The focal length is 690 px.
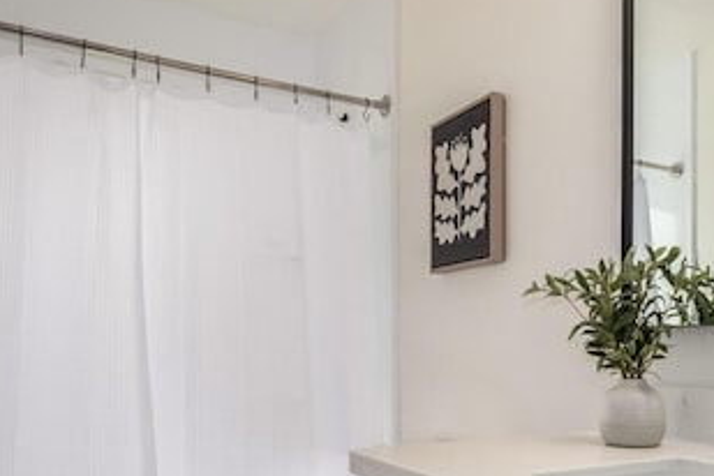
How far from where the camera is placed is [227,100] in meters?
2.35

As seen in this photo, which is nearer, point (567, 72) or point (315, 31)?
point (567, 72)

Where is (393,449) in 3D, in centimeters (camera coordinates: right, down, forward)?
(6, 36, 117)

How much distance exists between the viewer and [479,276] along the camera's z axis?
1.83 m

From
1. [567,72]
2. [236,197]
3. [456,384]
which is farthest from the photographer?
[236,197]

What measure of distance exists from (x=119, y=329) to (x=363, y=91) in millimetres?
1181

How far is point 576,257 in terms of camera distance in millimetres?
1468

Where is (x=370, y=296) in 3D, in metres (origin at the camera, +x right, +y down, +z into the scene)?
(0.06, 0.20, 2.38)

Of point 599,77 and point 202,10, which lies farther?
point 202,10

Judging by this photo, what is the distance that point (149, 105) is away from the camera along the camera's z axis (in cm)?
222

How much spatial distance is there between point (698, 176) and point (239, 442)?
152cm

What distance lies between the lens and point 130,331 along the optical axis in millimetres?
2068

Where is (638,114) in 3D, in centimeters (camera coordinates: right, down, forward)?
(56, -25, 134)

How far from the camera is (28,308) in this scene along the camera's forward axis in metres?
2.01

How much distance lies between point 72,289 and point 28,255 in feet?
0.43

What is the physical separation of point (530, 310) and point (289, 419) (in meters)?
0.93

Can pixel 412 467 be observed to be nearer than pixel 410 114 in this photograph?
Yes

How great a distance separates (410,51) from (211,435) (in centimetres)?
133

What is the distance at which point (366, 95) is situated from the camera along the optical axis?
8.56ft

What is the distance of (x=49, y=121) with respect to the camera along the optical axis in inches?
82.9

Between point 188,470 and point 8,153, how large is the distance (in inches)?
37.6

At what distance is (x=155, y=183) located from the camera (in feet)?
7.20

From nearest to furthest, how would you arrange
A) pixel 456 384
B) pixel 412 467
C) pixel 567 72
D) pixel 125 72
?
pixel 412 467 → pixel 567 72 → pixel 456 384 → pixel 125 72
